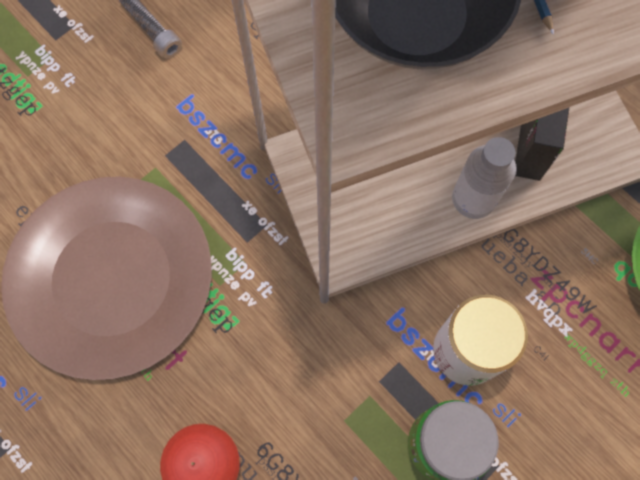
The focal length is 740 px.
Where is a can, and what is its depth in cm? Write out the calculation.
Location: (480, 340)
Endpoints: (452, 313), (507, 368)
Apparent span = sqrt((507 - 452)^2 + (368 - 313)^2) = 78 px
True span: about 7.1 cm
Distance = focal length * true span / apparent span = 740 * 7.1 / 78 = 67.4 cm
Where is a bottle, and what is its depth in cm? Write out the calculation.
Location: (484, 178)
Endpoints: (464, 167), (506, 188)
Apparent span = sqrt((506 - 464)^2 + (188 - 167)^2) = 47 px
True span: about 4.6 cm
Distance = focal length * true span / apparent span = 740 * 4.6 / 47 = 72.4 cm
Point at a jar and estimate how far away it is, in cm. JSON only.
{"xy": [453, 441], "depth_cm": 67.5}
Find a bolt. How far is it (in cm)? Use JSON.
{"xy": [154, 29], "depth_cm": 89.0}
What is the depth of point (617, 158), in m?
0.846
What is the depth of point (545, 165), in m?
0.797
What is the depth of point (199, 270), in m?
0.809
